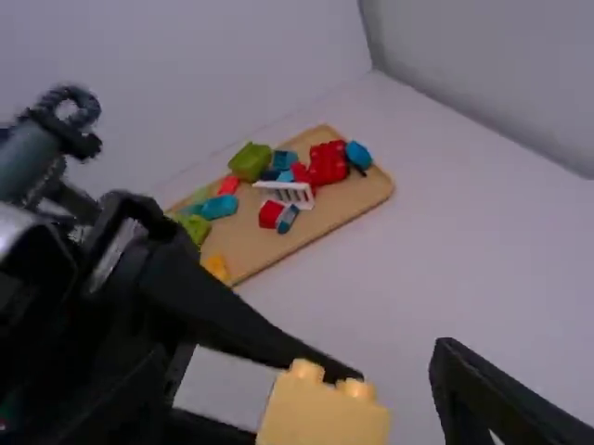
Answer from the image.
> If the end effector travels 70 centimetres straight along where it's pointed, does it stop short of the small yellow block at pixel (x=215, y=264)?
nope
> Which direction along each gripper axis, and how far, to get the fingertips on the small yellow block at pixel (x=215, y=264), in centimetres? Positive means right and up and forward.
[-11.8, -19.8, 36.5]
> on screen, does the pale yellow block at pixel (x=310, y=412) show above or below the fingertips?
below
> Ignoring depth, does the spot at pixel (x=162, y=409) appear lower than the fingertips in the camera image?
yep
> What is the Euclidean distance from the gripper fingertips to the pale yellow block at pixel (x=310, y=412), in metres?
0.013
